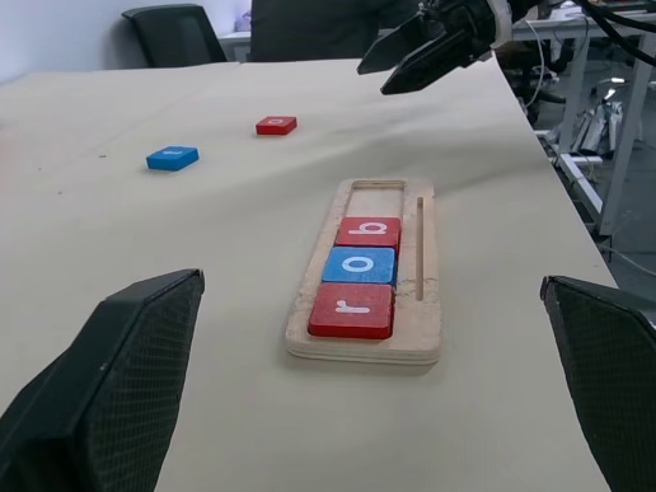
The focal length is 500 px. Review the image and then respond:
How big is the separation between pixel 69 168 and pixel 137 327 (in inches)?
15.51

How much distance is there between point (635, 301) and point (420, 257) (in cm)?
15.7

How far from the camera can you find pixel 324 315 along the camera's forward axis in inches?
7.57

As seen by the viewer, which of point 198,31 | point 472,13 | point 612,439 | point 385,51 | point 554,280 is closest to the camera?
point 612,439

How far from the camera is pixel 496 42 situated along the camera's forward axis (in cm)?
35.0

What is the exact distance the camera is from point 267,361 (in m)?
0.19

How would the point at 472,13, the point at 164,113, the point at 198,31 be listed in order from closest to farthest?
1. the point at 472,13
2. the point at 164,113
3. the point at 198,31

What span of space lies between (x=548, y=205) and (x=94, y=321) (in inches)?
10.66

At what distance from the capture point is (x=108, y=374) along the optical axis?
0.06 m

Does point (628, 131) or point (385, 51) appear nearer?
point (385, 51)

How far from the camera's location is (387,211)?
285 millimetres

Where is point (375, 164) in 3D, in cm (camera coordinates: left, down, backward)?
(-3.4, -5.9, -36.3)

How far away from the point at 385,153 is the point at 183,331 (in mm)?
309

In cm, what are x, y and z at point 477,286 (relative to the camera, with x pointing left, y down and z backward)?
(-6.6, 1.8, -22.1)

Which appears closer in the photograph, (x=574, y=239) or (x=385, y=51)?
(x=574, y=239)

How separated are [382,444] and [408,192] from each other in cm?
17.9

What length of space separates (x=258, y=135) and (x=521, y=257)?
28.4cm

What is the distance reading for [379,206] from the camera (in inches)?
11.53

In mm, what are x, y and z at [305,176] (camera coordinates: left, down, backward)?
(16, -49, -356)

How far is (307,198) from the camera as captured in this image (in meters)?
0.32

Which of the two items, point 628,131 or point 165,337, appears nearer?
point 165,337

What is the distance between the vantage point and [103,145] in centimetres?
45.8

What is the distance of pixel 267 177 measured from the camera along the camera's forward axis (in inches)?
14.13
